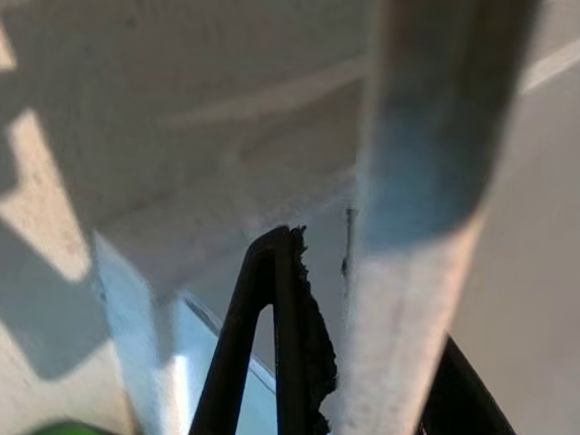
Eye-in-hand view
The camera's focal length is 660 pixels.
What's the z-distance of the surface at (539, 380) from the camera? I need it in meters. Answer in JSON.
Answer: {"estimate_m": 0.26}
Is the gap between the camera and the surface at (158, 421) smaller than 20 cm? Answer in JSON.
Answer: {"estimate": false}
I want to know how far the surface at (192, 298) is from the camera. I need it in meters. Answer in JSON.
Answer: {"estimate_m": 0.29}
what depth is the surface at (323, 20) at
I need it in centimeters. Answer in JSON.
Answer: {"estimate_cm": 31}
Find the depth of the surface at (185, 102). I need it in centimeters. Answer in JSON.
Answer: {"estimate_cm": 28}
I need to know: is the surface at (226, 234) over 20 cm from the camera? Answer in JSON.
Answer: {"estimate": true}
